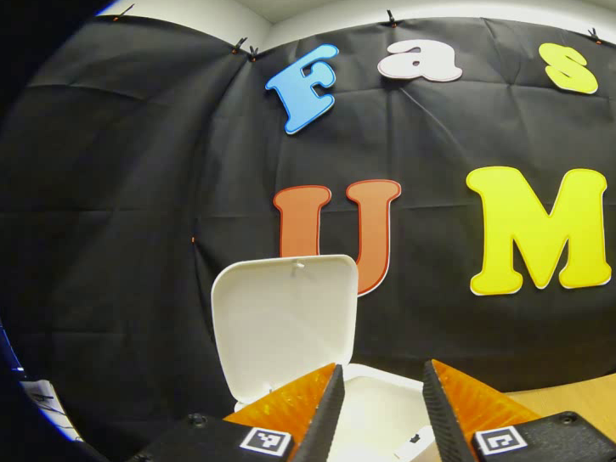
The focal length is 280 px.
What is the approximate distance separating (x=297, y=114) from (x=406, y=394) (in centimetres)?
77.6

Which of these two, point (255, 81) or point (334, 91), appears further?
point (255, 81)

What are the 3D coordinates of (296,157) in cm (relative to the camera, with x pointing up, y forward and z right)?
(21.7, 69.6, -4.0)

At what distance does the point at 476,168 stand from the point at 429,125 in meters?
0.171

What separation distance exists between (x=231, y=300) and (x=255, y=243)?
453 millimetres

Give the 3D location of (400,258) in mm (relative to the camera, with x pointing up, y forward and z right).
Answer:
(-65, 536, 191)

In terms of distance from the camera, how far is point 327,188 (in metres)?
0.632

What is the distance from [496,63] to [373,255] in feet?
2.370

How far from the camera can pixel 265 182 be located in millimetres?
708

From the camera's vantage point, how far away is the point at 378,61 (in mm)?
653

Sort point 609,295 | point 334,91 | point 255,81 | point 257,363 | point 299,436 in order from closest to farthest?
point 299,436 < point 257,363 < point 609,295 < point 334,91 < point 255,81

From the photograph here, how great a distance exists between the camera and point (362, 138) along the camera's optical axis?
631 millimetres

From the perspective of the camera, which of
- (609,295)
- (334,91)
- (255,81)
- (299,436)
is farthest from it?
(255,81)

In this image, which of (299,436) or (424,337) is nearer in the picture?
(299,436)

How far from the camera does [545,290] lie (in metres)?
0.386

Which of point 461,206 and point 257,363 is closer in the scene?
point 257,363

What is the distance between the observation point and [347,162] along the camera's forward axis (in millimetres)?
634

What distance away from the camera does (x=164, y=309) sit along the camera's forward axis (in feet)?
2.004

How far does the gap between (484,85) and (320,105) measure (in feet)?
1.482

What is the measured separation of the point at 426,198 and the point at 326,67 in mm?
567

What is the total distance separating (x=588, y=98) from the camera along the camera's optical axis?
35.7 cm

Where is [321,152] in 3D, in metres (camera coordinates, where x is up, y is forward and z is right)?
(0.226, 0.669, 0.025)

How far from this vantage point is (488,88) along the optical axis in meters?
0.503
